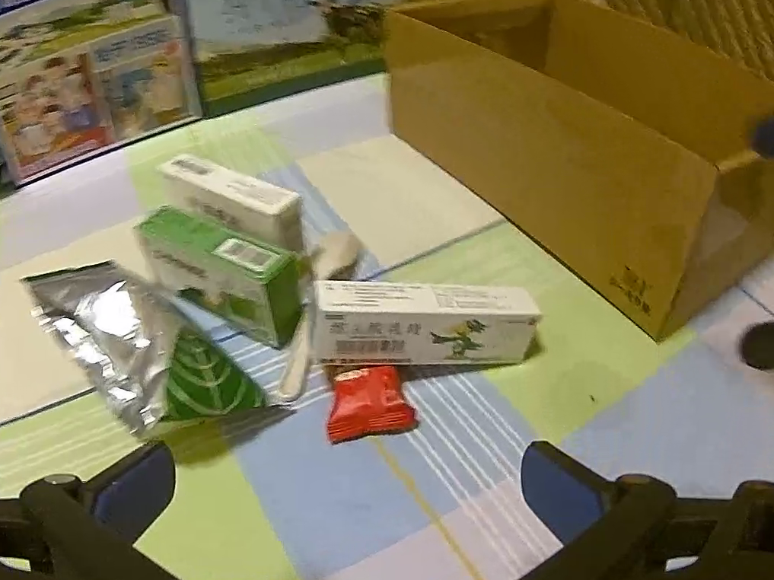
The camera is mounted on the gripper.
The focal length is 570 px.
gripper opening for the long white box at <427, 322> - 45 millimetres.
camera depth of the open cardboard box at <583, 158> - 326 millimetres.
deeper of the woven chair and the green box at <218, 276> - The woven chair.
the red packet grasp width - 40 millimetres.
